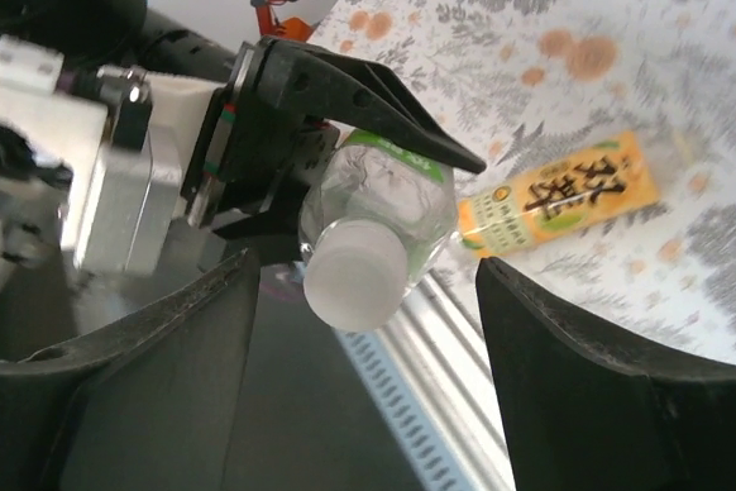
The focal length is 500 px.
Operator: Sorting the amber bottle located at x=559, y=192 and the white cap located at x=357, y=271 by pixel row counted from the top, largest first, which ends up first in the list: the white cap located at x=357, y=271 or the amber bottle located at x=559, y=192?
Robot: The white cap.
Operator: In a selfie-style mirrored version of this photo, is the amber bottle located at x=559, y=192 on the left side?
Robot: Yes.
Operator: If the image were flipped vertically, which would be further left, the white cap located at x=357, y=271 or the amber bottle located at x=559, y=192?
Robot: The white cap.
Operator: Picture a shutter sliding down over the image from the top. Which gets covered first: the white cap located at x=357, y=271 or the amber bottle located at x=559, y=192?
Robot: The amber bottle.
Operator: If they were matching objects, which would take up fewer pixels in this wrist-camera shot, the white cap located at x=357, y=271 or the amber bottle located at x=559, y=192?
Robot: The amber bottle.
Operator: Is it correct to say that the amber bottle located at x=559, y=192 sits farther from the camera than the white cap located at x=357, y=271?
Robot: Yes.
